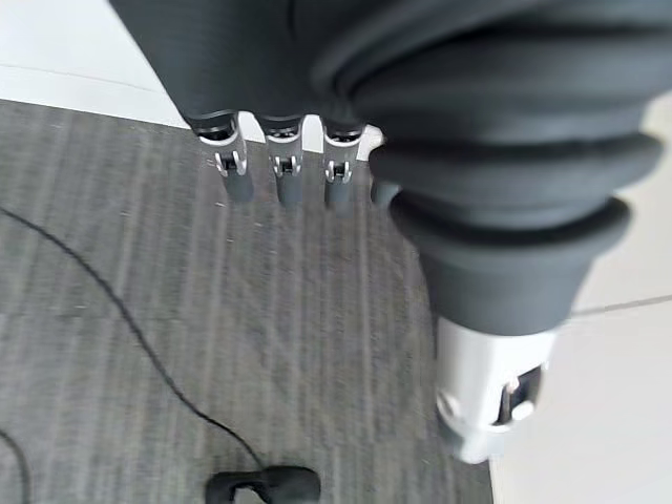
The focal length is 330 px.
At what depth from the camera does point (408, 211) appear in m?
0.063

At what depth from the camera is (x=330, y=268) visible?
68.8 cm

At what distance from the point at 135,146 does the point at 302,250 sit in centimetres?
39.0

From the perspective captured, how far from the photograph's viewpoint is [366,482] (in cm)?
57.9

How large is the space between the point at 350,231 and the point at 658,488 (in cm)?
62.2

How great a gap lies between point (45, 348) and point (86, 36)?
49.3 cm

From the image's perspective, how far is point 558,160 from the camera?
4.4 centimetres

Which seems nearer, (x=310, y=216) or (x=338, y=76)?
(x=338, y=76)

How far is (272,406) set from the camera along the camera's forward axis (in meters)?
0.574

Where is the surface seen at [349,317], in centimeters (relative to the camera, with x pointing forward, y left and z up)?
(66.5, -1.5, -9.6)

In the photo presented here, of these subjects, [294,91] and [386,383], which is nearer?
[294,91]

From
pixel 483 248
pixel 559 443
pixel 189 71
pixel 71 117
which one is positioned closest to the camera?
pixel 483 248

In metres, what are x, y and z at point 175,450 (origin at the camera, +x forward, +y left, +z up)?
(0.514, 0.263, -0.286)

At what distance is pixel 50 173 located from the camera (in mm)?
585

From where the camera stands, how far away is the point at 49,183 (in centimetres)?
58.0

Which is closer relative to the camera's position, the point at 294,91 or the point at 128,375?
the point at 294,91

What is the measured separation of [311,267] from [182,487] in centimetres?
42.8

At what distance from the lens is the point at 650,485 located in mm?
395

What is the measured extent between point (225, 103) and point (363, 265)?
635mm

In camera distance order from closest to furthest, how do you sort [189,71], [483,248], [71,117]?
[483,248] < [189,71] < [71,117]

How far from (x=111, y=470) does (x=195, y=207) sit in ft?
1.511

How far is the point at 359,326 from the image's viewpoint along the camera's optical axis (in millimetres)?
666

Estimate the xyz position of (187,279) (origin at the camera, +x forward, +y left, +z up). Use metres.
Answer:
(0.599, 0.285, -0.016)
